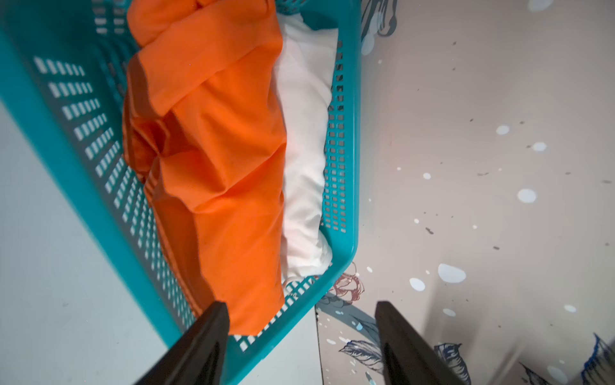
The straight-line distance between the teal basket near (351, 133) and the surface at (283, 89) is 9.9 cm.
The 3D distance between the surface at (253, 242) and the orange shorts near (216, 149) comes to 9.5 cm.
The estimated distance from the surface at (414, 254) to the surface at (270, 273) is 21.3 cm.
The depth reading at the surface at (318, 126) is 25.0 cm.
